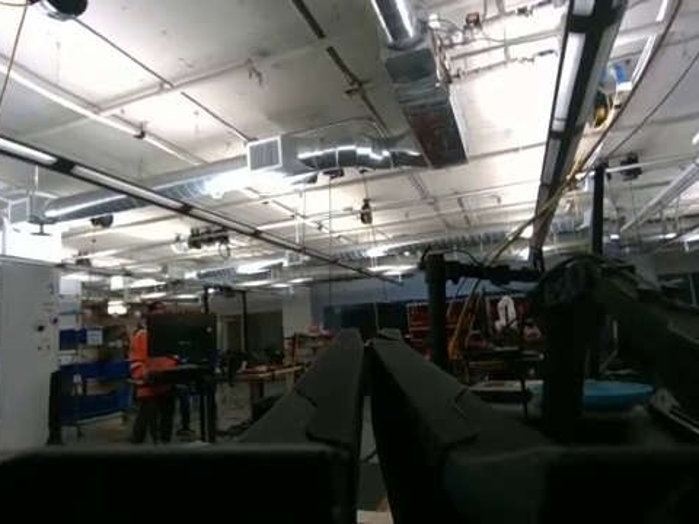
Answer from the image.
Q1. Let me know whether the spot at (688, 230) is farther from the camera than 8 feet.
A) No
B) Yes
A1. B

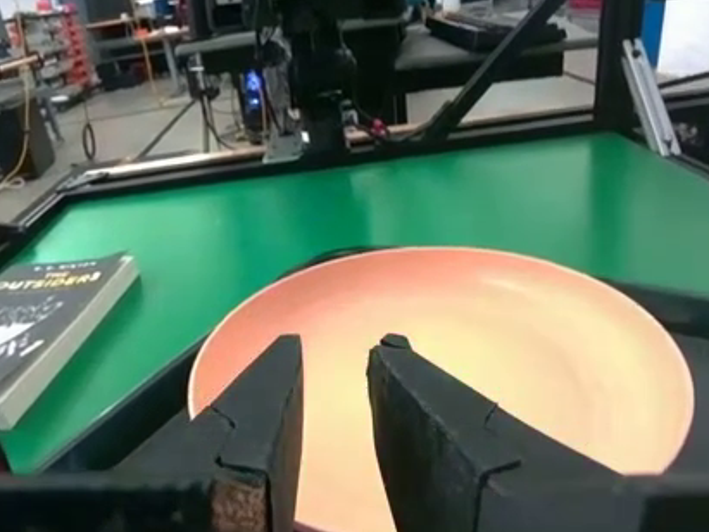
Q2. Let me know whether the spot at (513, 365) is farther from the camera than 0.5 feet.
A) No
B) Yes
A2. B

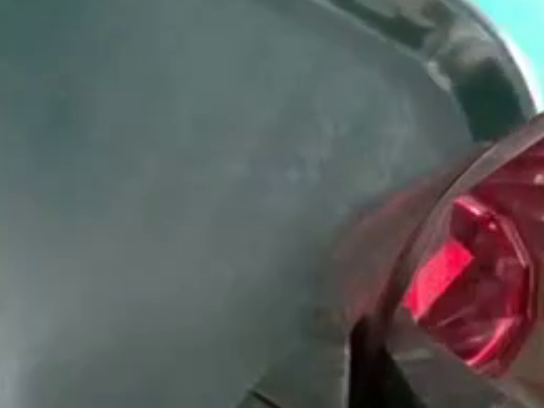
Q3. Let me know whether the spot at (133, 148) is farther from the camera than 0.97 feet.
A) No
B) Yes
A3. A

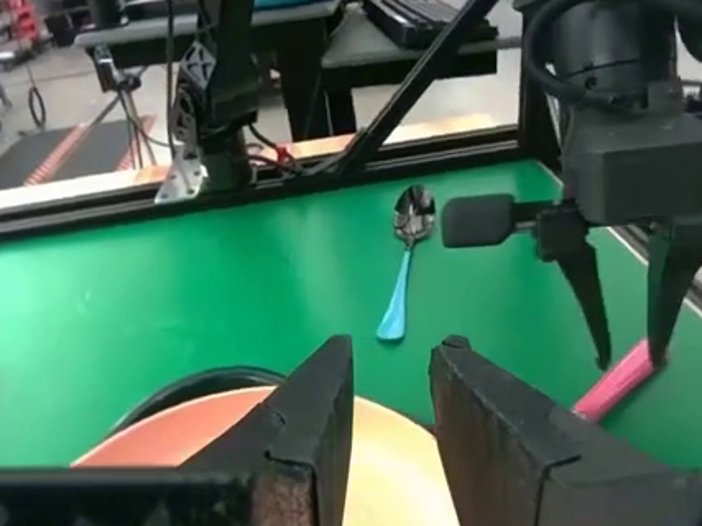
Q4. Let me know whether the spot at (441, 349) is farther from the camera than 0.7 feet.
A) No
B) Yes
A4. A

